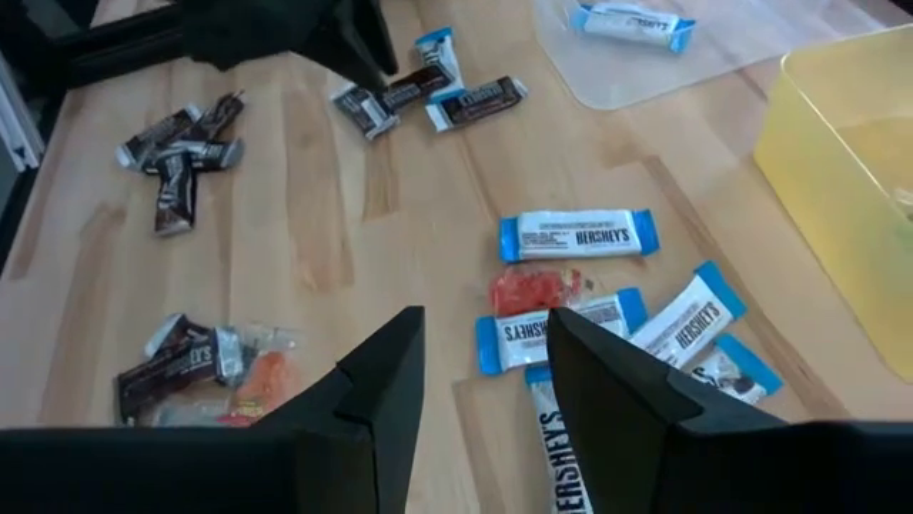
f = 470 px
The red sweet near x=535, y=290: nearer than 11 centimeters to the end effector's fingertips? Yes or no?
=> No.
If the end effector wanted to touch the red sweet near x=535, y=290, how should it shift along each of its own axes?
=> Right: 3.4 centimeters, down: 5.5 centimeters, forward: 14.2 centimeters.
